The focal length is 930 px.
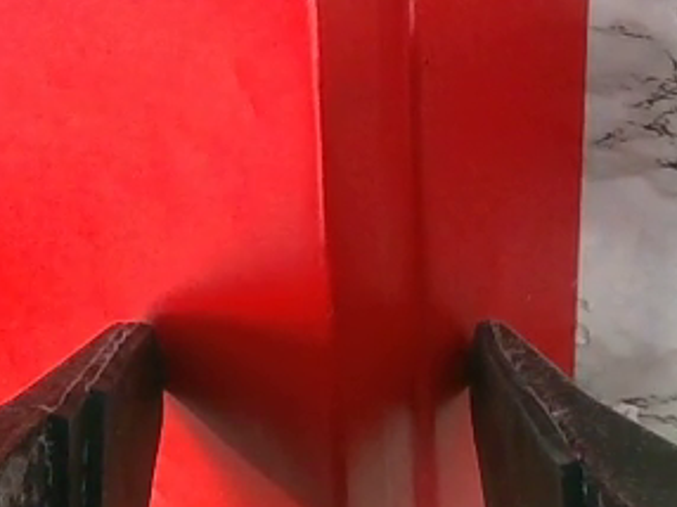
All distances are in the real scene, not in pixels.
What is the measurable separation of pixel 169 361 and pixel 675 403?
9.7cm

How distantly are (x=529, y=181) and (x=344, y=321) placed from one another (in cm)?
5.0

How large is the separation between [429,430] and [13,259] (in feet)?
0.269

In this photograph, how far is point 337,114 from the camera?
11.3 centimetres

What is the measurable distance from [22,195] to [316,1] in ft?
0.254

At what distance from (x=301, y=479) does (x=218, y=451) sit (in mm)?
18

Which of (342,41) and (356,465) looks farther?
(356,465)

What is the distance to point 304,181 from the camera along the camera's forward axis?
11.6 cm

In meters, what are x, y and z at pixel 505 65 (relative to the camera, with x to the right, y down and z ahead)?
(0.025, -0.029, 0.141)

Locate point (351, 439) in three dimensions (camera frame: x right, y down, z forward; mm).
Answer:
(2, 25, 129)

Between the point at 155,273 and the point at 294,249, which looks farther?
the point at 155,273

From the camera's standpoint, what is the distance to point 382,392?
131mm

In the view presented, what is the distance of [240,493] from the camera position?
0.480 ft

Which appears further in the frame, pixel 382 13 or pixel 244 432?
pixel 244 432

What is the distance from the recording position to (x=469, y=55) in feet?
0.431

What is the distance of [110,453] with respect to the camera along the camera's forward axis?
0.114 m

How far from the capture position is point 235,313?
132 millimetres

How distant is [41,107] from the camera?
14.8 cm

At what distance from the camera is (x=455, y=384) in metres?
0.146

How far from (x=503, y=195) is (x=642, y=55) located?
38 millimetres

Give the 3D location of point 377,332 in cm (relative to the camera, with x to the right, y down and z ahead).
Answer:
(0.5, 1.1, 12.8)
